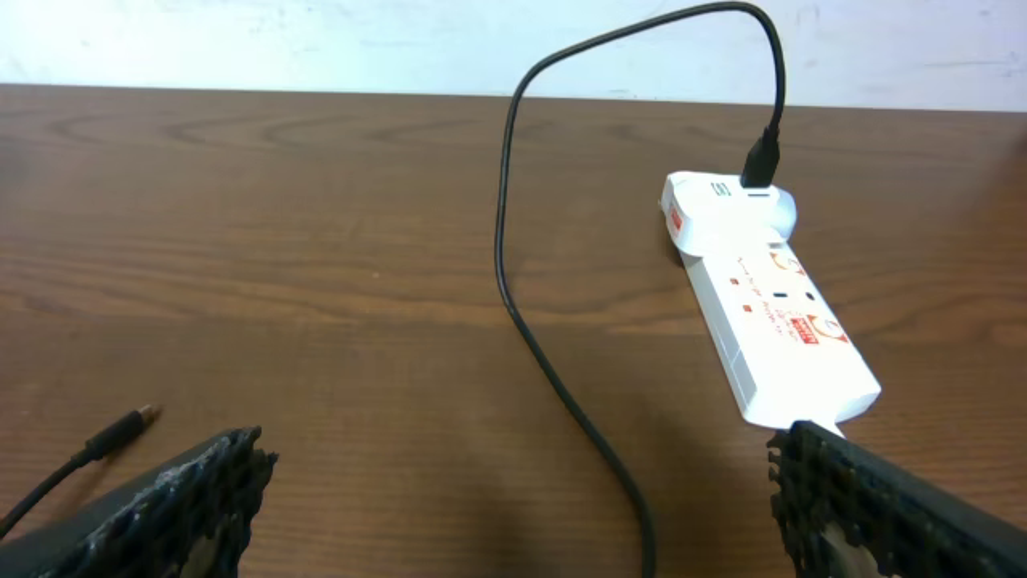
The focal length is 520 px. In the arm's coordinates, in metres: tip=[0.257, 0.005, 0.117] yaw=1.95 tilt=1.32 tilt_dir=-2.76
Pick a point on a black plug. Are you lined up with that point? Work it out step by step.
Black plug: at (764, 154)
Where the gripper would land, going straight down: below the picture
Offset right in the picture ≈ 0.146 m
Offset up in the picture ≈ 0.230 m
Picture right, in the arm's axes = (cos(yaw), sin(yaw)) = (cos(1.95), sin(1.95)) = (-0.370, 0.929)
Picture up, in the arm's axes = (-sin(yaw), cos(yaw)) = (-0.929, -0.370)
Move = offset right * picture right + offset up * picture up = 0.146 * (-0.370, 0.929) + 0.230 * (-0.929, -0.370) = (-0.268, 0.051) m
Goal = tip + move = (0.257, 0.005) + (-0.268, 0.051) = (-0.011, 0.056) m
Length of the move = sqrt((-0.268)^2 + 0.051^2) = 0.273 m
Lined up (within 0.02 m)? 0.273 >= 0.02, so no
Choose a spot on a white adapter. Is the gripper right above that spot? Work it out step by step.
White adapter: at (799, 378)
Where the gripper would land, going straight down: below the picture
Offset right in the picture ≈ 0.131 m
Offset up in the picture ≈ 0.107 m
Picture right, in the arm's axes = (cos(yaw), sin(yaw)) = (cos(1.95), sin(1.95)) = (-0.370, 0.929)
Picture up, in the arm's axes = (-sin(yaw), cos(yaw)) = (-0.929, -0.370)
Move = offset right * picture right + offset up * picture up = 0.131 * (-0.370, 0.929) + 0.107 * (-0.929, -0.370) = (-0.148, 0.082) m
Goal = tip + move = (0.257, 0.005) + (-0.148, 0.082) = (0.109, 0.087) m
Length of the move = sqrt((-0.148)^2 + 0.082^2) = 0.169 m
Lined up (within 0.02 m)? 0.169 >= 0.02, so no
